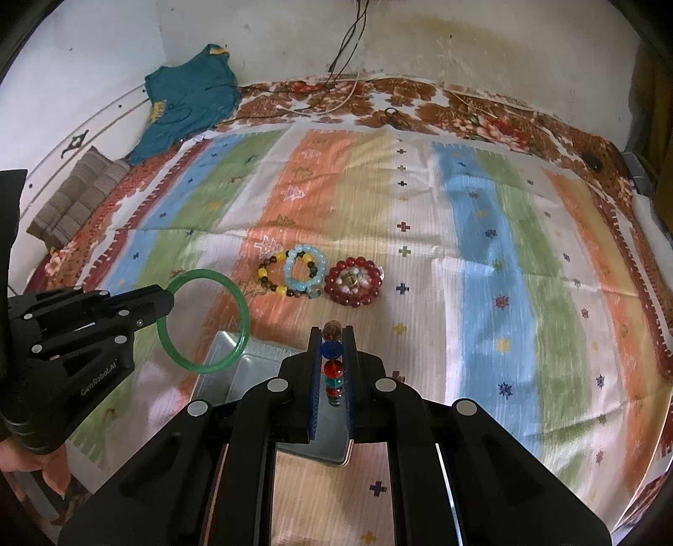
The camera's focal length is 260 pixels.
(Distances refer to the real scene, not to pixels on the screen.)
What's the straight distance from the spot at (329, 117) over to the spot at (305, 166)? ~27.3cm
What's the straight distance from the spot at (442, 248) over to the spot at (414, 135)? ~39.6cm
What's the straight distance from the spot at (549, 293) over to the spot at (350, 52)? ~94.8cm
the spot at (329, 117) or the spot at (549, 293) nearer to camera the spot at (549, 293)
How far away from the viewer does the spot at (217, 182) sit? ~47.6cm
